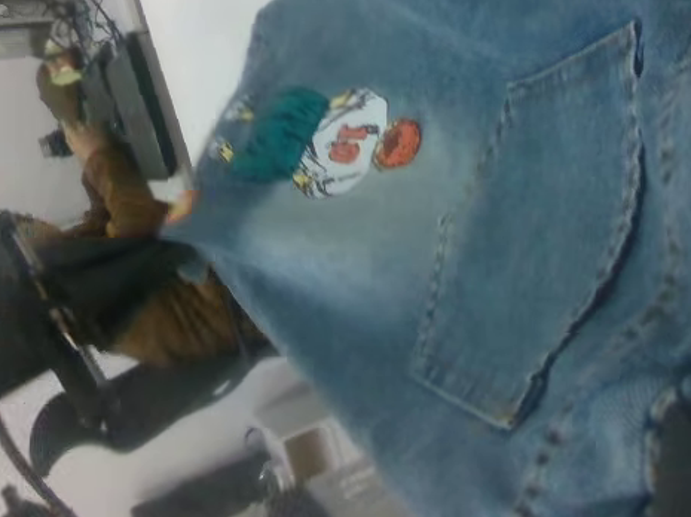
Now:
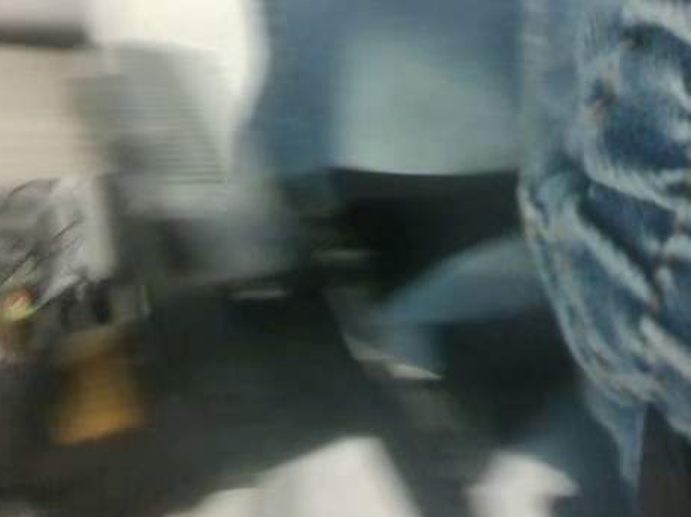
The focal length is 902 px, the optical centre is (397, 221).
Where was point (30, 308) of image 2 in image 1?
[76, 71]
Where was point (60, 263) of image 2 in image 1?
[92, 20]
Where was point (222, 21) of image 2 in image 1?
out of view
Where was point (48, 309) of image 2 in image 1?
[91, 69]
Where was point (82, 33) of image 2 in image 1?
out of view
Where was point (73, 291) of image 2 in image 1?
[109, 46]
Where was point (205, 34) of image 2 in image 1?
out of view
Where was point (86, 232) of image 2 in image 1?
out of view
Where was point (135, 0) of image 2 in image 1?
out of view
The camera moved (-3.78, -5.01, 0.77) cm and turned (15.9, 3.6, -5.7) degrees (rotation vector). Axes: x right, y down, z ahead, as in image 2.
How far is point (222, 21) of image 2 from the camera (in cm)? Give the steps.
Match in image 1: out of view, so can't triangulate
Depth by eye ~ 58.3 cm
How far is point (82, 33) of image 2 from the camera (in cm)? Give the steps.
Match in image 1: out of view, so can't triangulate
Depth by eye ~ 102.8 cm
